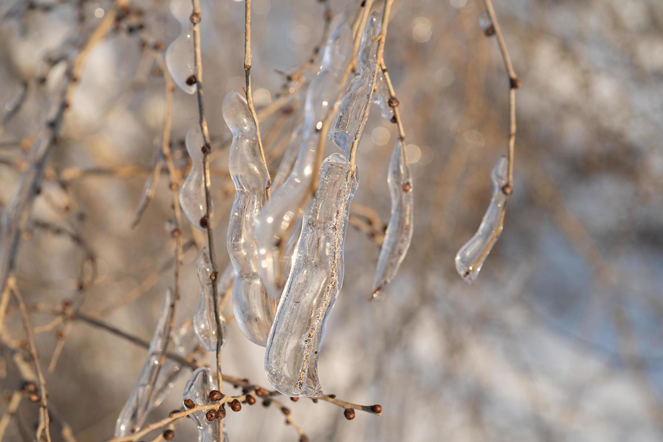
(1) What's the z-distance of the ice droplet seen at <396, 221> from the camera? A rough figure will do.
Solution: 24 centimetres
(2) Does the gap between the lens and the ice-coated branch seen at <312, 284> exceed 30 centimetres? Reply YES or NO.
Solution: NO
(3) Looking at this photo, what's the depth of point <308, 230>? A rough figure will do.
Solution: 19 centimetres
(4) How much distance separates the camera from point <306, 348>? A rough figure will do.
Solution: 19 centimetres
